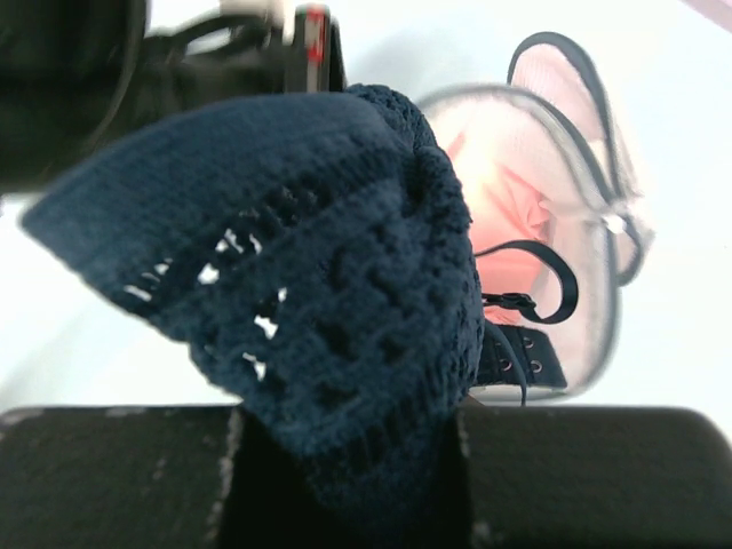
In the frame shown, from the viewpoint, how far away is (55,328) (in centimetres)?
42.9

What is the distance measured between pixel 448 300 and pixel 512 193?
8.40 inches

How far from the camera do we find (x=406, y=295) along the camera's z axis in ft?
0.216

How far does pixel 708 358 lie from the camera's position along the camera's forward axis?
0.334 meters

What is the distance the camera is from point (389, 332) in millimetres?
62

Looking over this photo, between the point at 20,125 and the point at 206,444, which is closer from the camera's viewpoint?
the point at 206,444

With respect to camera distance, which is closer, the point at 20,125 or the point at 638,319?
the point at 20,125

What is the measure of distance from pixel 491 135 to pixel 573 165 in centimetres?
6.3

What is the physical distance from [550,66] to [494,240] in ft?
0.406

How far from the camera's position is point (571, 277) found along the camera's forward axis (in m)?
0.274

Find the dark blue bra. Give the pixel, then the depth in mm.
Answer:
(343, 309), 62 mm

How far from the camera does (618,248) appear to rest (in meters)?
0.307

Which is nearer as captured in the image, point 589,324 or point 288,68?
point 288,68

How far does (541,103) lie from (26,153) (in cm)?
26.4

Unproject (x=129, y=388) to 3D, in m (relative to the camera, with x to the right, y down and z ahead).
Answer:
(-0.214, 0.106, 0.409)

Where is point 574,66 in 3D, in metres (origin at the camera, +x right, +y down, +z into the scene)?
(0.136, -0.133, 0.289)

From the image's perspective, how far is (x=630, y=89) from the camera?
1.228 feet

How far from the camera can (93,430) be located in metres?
0.035
